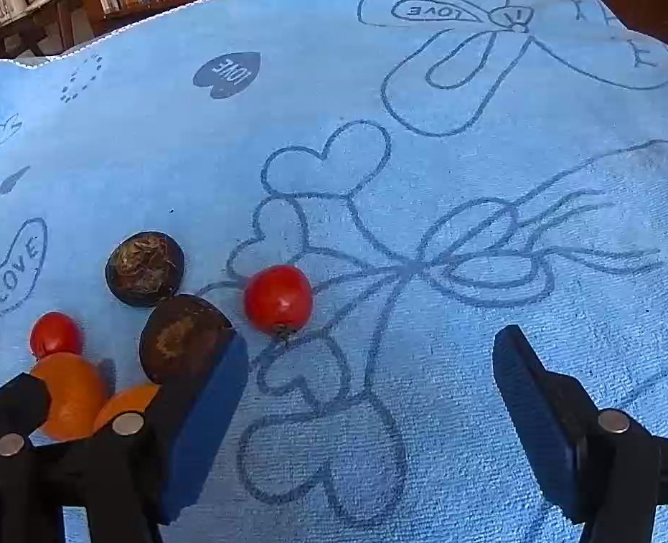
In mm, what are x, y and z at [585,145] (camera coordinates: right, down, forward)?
(141, -68, 213)

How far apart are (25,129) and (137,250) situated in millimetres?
325

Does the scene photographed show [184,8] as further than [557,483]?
Yes

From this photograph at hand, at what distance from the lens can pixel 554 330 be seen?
15.6cm

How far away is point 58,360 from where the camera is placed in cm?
15.6

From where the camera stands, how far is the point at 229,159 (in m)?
0.260

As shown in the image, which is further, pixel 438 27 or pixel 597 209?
pixel 438 27

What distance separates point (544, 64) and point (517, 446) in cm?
26.3

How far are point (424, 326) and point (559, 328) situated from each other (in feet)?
0.177

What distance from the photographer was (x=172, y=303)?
17.3 centimetres

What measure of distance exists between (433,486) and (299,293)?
3.42 inches

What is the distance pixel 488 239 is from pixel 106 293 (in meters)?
0.193

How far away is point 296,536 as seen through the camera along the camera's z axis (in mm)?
130

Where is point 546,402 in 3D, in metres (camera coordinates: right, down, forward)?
(0.043, 0.028, 0.081)

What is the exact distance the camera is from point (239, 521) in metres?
0.135

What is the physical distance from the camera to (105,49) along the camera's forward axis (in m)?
0.414

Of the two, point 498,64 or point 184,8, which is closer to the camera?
point 498,64

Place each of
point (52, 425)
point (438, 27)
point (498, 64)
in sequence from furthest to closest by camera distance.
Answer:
point (438, 27), point (498, 64), point (52, 425)

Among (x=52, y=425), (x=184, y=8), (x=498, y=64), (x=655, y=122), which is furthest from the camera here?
(x=184, y=8)

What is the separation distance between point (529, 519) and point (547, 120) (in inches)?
8.52

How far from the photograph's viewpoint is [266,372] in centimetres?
17.1

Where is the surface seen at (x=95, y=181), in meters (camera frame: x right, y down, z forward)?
(-0.169, -0.058, 0.274)

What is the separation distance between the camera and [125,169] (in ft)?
0.903
